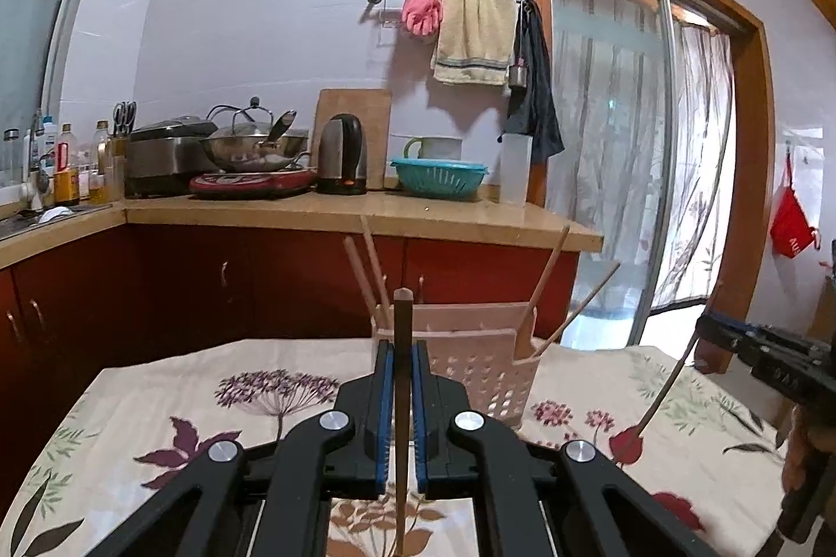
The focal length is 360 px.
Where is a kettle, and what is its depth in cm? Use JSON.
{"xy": [344, 150], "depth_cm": 91.7}
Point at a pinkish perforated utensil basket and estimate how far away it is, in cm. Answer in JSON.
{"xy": [478, 346], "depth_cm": 32.7}
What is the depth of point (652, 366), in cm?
50.7
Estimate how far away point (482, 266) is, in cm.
70.4
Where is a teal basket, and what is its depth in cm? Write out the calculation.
Pixel: (439, 179)
Endpoints: (397, 175), (480, 182)
Span in the image = √((480 − 397)² + (182 − 175)²) = 83 px
Real span ≈ 23.5 cm
Depth = focal length × real span / span in the image = 360 × 23.5 / 83 = 101.9 cm
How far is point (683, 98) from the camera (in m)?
1.266
